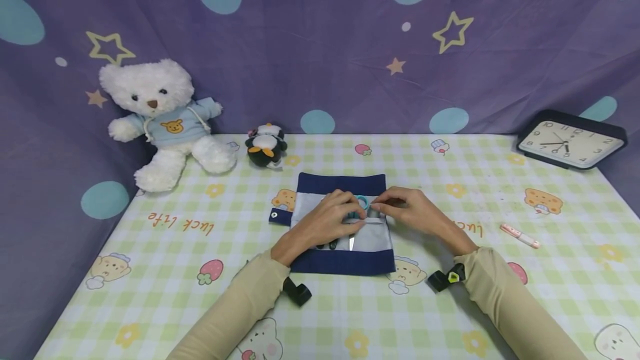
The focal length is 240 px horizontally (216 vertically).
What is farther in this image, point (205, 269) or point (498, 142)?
point (498, 142)

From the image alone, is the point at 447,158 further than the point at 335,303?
Yes

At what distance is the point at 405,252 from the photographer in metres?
0.421

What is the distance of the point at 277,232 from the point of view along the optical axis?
0.450 meters

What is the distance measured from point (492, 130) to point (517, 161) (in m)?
0.099

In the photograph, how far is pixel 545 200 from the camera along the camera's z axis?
478 millimetres

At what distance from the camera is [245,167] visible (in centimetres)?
54.9

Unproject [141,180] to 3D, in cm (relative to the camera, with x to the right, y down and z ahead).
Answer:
(-36.1, 0.0, 46.6)

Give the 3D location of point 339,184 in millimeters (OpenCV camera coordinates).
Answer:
(27, 10, 499)

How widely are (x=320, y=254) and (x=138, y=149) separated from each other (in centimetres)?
48.1

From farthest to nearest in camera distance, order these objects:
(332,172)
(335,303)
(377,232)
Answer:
(332,172)
(377,232)
(335,303)

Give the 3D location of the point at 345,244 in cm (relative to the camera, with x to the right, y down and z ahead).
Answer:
(3.4, 13.0, 43.1)

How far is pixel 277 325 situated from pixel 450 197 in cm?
40.5

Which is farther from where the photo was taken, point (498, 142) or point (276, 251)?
point (498, 142)

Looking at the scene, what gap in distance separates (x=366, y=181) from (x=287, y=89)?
0.277 meters

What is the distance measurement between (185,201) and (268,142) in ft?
0.726

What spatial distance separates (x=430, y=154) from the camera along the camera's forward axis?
1.835ft

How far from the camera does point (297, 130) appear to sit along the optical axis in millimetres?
597

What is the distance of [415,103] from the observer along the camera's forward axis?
0.531m

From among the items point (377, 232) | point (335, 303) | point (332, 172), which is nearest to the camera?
point (335, 303)

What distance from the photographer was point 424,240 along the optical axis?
43.1 cm

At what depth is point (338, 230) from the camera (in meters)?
0.397

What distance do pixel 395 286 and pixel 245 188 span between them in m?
0.358
